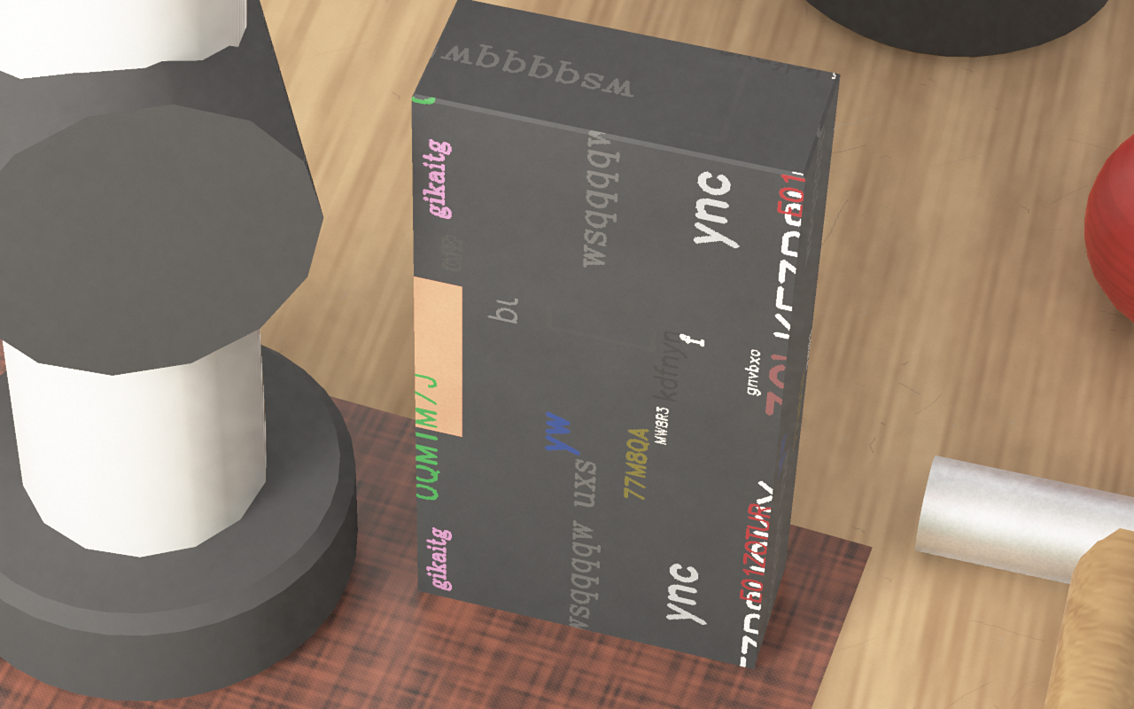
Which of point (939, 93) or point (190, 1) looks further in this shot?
point (939, 93)

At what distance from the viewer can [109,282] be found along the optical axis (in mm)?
761

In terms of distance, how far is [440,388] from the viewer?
0.831m

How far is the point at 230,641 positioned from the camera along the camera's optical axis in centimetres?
85.1

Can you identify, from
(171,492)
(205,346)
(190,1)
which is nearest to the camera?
(190,1)

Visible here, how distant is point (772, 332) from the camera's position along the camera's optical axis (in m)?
0.785

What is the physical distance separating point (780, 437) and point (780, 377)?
2.6 cm

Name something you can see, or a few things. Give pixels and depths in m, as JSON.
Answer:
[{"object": "box", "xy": [612, 323], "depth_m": 0.798}]

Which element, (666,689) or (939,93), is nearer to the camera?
(666,689)

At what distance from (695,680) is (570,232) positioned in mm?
152

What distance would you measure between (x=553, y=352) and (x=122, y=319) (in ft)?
0.354

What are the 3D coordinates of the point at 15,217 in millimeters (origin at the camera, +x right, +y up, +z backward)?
(-123, 31, -739)

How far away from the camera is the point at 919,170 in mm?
1012

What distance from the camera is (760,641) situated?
0.877 m

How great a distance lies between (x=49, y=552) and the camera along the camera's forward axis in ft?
2.798

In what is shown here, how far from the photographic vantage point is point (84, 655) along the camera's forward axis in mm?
848

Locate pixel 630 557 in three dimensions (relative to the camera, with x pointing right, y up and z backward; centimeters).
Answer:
(1.6, -5.2, -85.7)

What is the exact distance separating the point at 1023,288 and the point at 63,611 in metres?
0.308
